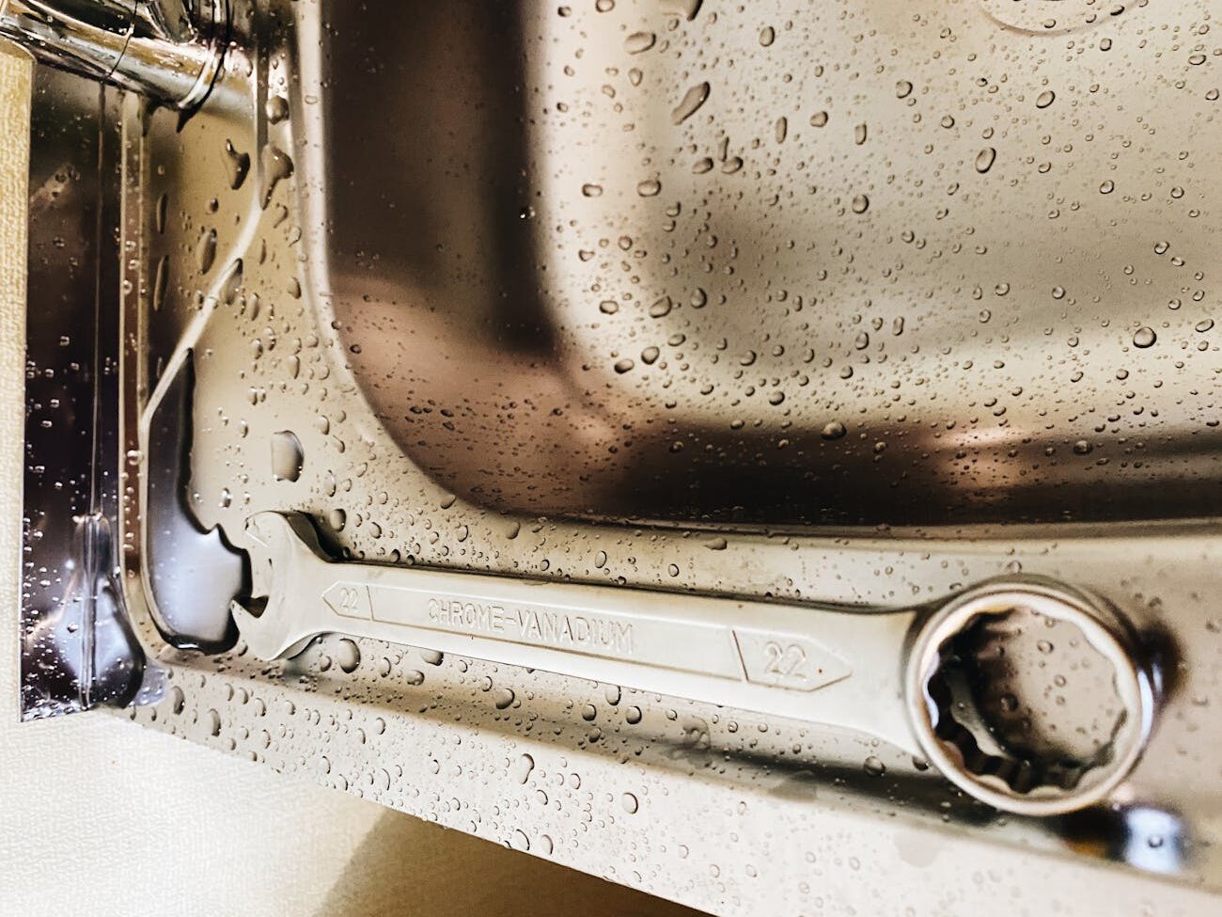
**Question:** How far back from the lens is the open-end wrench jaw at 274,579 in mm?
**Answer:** 365 mm

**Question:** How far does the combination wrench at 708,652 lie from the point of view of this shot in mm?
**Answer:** 278 mm

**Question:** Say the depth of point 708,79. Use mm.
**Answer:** 437 mm

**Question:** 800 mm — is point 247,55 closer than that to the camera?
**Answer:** yes

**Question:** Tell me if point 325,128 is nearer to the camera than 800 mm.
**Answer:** yes

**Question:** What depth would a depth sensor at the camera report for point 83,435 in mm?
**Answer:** 404 mm

